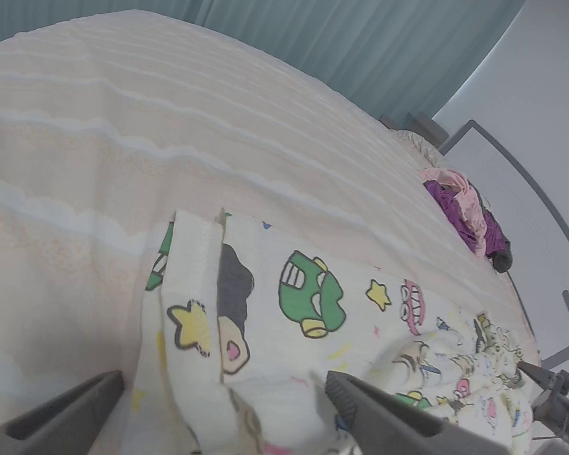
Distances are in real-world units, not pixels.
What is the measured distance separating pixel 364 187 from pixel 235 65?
14.93 inches

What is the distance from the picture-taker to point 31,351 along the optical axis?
41 mm

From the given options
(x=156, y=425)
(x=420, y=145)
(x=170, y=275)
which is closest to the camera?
(x=156, y=425)

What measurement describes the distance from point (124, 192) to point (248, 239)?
0.238ft

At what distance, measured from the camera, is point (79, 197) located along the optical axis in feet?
0.287

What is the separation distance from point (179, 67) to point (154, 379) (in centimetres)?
37.4

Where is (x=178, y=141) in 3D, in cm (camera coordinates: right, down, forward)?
(-7.4, -6.6, 16.0)

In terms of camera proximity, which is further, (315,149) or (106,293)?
(315,149)

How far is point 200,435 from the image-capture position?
5.8cm

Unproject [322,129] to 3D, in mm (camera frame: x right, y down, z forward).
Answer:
(70, -169, 407)

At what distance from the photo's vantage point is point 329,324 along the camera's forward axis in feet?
0.417

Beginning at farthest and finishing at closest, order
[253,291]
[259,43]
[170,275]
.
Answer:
[259,43] > [253,291] > [170,275]

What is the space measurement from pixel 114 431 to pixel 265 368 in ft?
0.210

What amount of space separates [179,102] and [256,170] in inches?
4.35

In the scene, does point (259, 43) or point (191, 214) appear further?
point (259, 43)

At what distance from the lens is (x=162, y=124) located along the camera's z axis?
0.164 metres

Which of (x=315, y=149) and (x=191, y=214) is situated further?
(x=315, y=149)

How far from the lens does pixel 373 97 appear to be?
159.9 cm

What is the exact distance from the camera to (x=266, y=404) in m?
0.076

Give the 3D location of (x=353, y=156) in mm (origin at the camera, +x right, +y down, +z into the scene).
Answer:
(114, -116, 391)

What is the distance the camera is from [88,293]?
2.60 inches

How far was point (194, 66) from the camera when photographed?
0.319 meters
